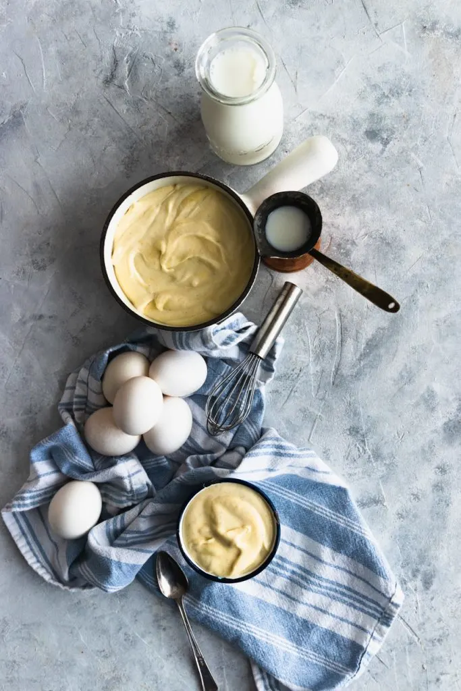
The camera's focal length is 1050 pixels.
<question>Looking at the picture, what's the actual width of the saucepan with pastry cream at pixel (196, 241)?</question>
<answer>Looks like 13.8 centimeters.</answer>
<question>How far do you reckon the white egg at pixel (75, 509) is from the glass milk bottle at pixel (239, 96)?</question>
<answer>It comes to 39.5 centimeters.</answer>
<question>open gripper how much for the glass milk bottle at pixel (239, 96)?</question>
<answer>Looks like 6.7 centimeters.</answer>
